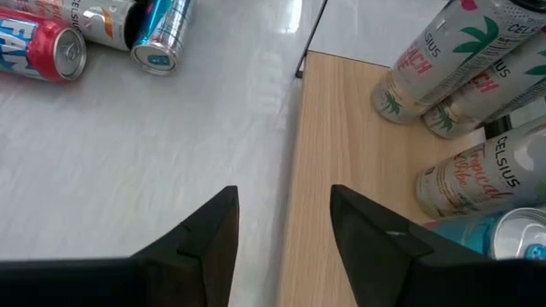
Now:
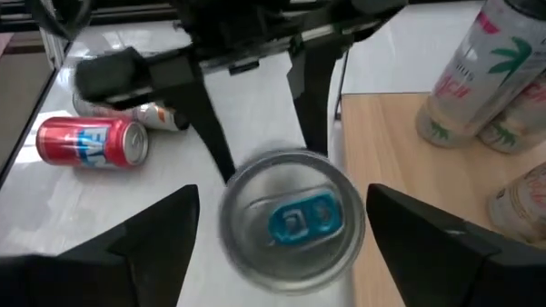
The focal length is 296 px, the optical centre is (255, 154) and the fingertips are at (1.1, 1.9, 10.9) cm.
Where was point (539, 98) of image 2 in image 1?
[484, 88]
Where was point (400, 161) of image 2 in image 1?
[349, 128]
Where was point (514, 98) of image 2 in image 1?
[465, 84]
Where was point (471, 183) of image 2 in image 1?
[406, 158]
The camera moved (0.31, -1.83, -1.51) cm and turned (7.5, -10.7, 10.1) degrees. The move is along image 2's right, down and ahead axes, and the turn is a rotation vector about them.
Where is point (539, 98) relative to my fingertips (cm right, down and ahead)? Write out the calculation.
Match in image 1: (484, 88)
Lens distortion: small
Without the rotation = (484, 88) rotated by (-7.5, 10.7, -10.1) degrees = (563, 70)
Shift in y = 70 - 98 = -28 px
Pixels from centre = 70 - 154 = -84 px
Depth = (focal length · move down - pixels from centre · move ahead) / shift = (296 · (-1.83) - (-84) · (-1.51)) / (-28) = (-541.68 - 126.84) / (-28) = -668.52 / (-28) = 23.9 cm
Right of the camera ≈ 23.1 cm
Down from the camera ≈ -4.6 cm
Offset = (right, down, depth) - fingertips = (23.1, -4.6, 23.9) - (1.1, 1.9, 10.9) = (22.0, -6.5, 13.0) cm
Would the fingertips close on that exact spot? no
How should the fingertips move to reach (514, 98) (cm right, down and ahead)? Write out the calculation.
Match in image 1: (465, 84)
Lens distortion: small
Without the rotation = (465, 84) rotated by (-7.5, 10.7, -10.1) degrees = (537, 70)
Shift in y = 70 - 98 = -28 px
Pixels from centre = 70 - 154 = -84 px
Depth = (focal length · move down - pixels from centre · move ahead) / shift = (296 · (-1.83) - (-84) · (-1.51)) / (-28) = (-541.68 - 126.84) / (-28) = -668.52 / (-28) = 23.9 cm
Right of the camera ≈ 21.2 cm
Down from the camera ≈ -4.6 cm
Offset = (right, down, depth) - fingertips = (21.2, -4.6, 23.9) - (1.1, 1.9, 10.9) = (20.1, -6.5, 13.0) cm
Would the fingertips close on that exact spot? no
